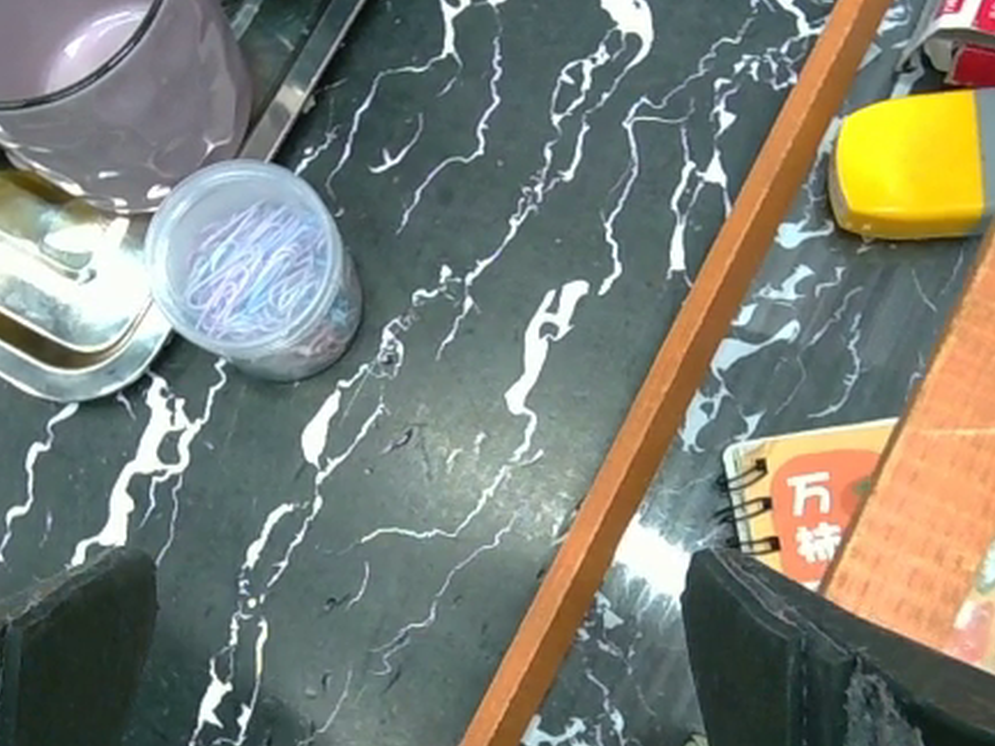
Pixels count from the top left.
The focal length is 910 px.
### In a left-right flipped copy of this picture, which side would the yellow block at [922, 164] be on relative to the purple-grey mug, right or left?
Left.

### Sliding a ruler held flat across the picture from its top edge downward, which of the purple-grey mug or the yellow block at [922, 164] does the ruler reach first?
The purple-grey mug.

### Scanning the image column by column from right to left, which do you reach first, the yellow block at [922, 164] or the purple-grey mug?
The yellow block.

### Reading the picture as a north-up map, is the purple-grey mug further south than the yellow block at [922, 164]?
No.

